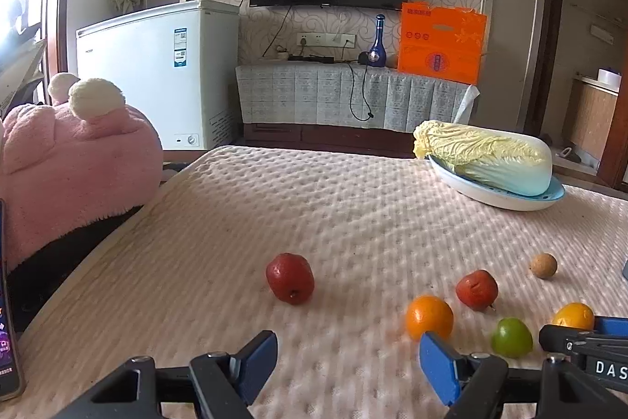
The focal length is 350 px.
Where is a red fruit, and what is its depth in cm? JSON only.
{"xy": [289, 274], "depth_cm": 23.2}
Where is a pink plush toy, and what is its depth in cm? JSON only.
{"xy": [65, 166], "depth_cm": 22.0}
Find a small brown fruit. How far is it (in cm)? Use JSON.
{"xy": [541, 264], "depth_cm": 28.3}
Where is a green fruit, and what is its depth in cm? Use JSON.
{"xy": [511, 338], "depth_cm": 20.5}
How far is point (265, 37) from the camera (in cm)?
176.6
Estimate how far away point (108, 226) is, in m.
0.27
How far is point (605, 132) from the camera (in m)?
2.27
